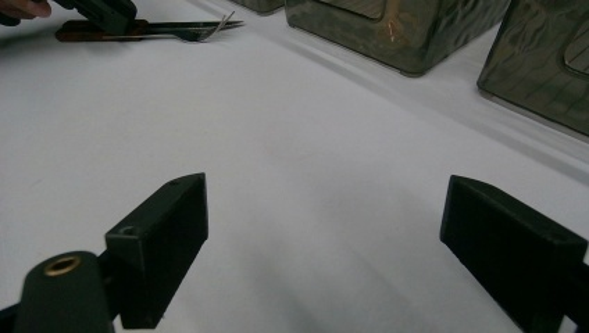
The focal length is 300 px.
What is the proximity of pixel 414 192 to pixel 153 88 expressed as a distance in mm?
214

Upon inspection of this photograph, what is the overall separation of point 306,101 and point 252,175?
0.233ft

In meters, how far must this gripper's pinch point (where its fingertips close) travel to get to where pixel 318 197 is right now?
0.046

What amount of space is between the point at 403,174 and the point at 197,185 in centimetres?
11.3

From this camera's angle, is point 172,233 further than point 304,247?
No

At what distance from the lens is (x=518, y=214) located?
0.071 meters

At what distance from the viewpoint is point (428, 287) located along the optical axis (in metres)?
0.122

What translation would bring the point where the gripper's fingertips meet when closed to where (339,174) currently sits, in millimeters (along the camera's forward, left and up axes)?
(53, -16, 2)

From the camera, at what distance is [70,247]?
15.5 centimetres

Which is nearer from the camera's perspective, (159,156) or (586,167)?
(586,167)

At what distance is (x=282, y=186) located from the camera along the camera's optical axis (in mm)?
165

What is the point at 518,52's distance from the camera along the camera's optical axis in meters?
0.166

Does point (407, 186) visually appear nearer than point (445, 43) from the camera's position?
Yes

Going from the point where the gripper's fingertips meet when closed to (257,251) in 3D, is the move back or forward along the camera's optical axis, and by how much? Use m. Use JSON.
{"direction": "forward", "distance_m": 0.029}

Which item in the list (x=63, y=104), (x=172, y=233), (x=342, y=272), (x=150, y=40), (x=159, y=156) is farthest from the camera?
(x=150, y=40)

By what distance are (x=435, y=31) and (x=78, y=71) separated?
30.6 cm

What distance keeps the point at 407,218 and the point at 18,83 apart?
35.2cm

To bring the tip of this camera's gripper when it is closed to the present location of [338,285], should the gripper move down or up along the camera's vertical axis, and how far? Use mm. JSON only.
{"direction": "down", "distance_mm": 44}

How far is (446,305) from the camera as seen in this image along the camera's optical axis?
0.117 m

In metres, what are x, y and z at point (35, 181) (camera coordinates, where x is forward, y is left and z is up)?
(0.191, 0.165, -0.009)

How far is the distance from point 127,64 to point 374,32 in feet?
0.729

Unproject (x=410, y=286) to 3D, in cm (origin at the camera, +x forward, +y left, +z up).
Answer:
(12.3, -4.8, -4.9)

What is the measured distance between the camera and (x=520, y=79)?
6.82 inches

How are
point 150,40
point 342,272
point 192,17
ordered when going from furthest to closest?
point 192,17, point 150,40, point 342,272

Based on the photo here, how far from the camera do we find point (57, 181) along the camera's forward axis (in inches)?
7.43

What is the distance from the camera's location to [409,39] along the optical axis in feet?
0.655

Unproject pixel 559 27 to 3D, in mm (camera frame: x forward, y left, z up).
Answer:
(148, -130, 69)
